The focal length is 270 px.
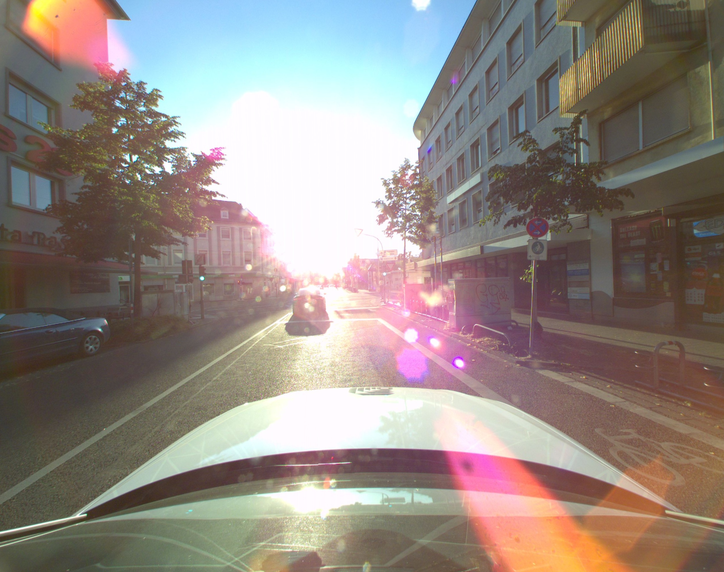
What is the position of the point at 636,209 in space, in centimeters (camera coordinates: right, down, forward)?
(791, -216, 795)

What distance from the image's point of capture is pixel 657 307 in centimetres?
752

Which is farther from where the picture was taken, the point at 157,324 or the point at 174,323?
the point at 174,323

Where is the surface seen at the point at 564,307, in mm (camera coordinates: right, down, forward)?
(8543, 975, 11732)

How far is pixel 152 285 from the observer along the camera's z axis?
34.0 meters

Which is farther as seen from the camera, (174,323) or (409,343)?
(174,323)

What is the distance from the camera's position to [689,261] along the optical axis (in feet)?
22.5

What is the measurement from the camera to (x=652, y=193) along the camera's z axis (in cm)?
739

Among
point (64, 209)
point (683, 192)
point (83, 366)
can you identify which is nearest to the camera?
point (83, 366)

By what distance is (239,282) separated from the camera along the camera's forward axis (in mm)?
37874

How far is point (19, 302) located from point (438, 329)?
14.8 m

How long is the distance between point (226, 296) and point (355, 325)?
3472cm

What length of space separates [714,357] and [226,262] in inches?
1724

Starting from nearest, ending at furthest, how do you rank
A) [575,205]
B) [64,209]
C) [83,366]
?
[575,205]
[83,366]
[64,209]

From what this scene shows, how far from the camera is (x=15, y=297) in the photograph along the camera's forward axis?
9.55m

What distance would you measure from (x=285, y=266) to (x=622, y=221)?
62.0 metres

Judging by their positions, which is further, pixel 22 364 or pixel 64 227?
pixel 64 227

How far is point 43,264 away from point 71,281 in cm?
364

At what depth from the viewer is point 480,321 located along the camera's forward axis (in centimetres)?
896

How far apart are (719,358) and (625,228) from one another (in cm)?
485

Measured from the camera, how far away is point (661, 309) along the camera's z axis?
293 inches

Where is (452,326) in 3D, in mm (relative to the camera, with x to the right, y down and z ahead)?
(2834, 1377, 8969)

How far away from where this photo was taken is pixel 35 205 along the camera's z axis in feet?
33.9
